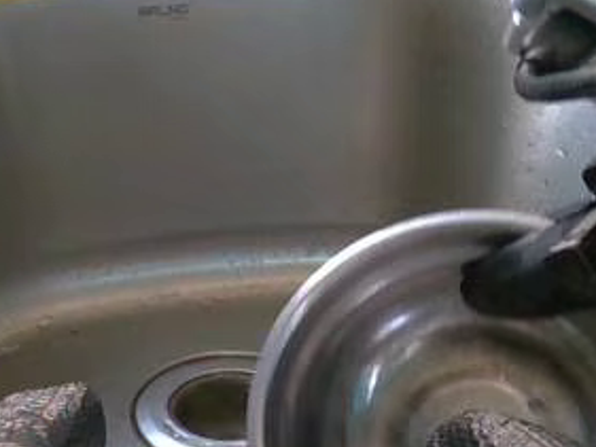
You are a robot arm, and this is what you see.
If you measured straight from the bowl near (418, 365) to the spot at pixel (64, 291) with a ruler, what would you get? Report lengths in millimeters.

Around 330 millimeters.

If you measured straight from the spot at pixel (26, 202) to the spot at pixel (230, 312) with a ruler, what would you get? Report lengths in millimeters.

Around 147 millimeters.

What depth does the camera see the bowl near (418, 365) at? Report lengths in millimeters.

Around 279 millimeters.

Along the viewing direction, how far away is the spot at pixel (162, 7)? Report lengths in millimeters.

Around 523 millimeters.

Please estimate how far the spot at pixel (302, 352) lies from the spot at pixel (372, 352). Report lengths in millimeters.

Around 24 millimeters.

